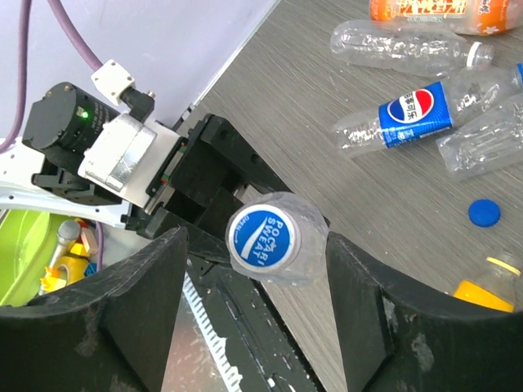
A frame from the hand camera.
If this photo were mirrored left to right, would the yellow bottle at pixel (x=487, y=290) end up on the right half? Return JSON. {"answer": "no"}
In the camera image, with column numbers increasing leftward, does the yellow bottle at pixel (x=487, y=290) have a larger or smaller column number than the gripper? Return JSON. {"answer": "smaller"}
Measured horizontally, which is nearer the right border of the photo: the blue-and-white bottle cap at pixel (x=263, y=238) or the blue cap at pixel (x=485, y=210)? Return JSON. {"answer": "the blue cap"}
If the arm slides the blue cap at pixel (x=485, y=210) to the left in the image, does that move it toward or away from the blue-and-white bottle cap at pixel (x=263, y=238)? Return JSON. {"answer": "toward"}
